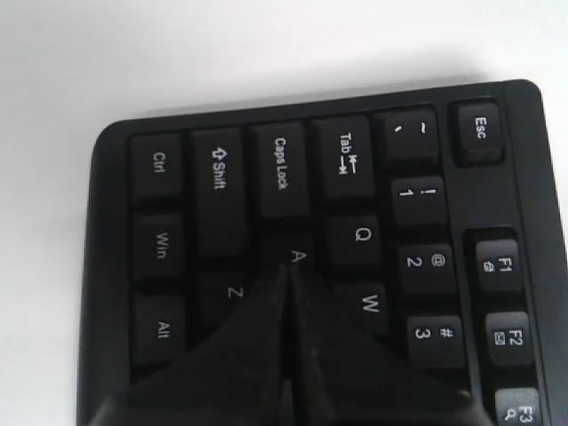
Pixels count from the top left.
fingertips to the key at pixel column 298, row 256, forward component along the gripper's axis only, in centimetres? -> 1.2 centimetres.
